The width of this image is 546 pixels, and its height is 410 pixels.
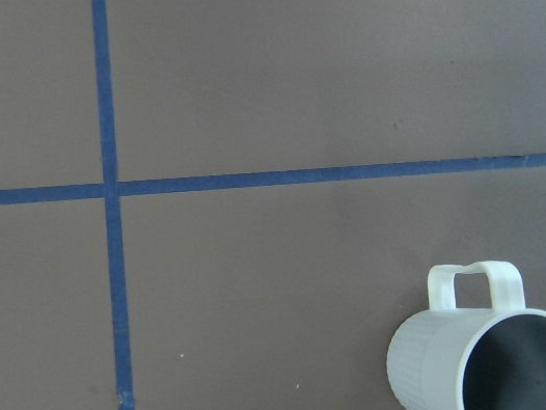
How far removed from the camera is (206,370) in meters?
0.307

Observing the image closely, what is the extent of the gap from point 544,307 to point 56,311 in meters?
0.335

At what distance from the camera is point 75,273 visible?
0.999ft

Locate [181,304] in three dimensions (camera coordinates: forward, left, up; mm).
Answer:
(311, 60, -65)

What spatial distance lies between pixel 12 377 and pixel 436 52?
0.369 metres

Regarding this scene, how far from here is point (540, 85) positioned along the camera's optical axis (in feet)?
1.251

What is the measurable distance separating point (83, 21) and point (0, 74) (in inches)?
2.61

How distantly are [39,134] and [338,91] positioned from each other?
20.8cm

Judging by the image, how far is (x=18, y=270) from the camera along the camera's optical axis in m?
0.299

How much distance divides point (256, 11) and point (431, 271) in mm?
223

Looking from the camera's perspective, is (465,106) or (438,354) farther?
(465,106)

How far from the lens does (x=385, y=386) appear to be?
0.323 meters

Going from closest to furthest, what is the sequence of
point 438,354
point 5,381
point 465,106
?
point 438,354
point 5,381
point 465,106

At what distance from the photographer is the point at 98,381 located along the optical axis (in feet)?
0.969

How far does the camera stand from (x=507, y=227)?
14.04 inches

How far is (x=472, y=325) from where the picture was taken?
0.255 metres

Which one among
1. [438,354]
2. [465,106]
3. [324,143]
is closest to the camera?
[438,354]

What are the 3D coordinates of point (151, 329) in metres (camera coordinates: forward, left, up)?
(0.306, 0.078, -0.080)

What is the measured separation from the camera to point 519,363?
29.8 centimetres

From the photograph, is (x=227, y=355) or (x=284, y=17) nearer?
(x=227, y=355)

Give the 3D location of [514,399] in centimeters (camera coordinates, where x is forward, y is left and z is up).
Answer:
(29.7, -14.8, -11.9)

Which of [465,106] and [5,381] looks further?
[465,106]

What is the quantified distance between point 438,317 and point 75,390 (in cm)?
22.9
